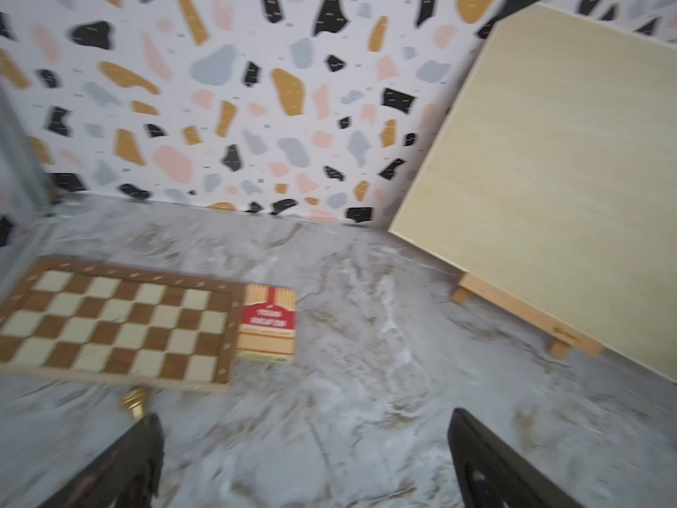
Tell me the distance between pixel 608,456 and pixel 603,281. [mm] 200
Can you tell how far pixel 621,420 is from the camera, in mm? 419
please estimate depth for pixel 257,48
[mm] 346
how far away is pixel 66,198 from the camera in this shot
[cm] 39.3
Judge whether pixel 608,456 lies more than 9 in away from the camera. Yes
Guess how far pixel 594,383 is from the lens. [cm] 44.8
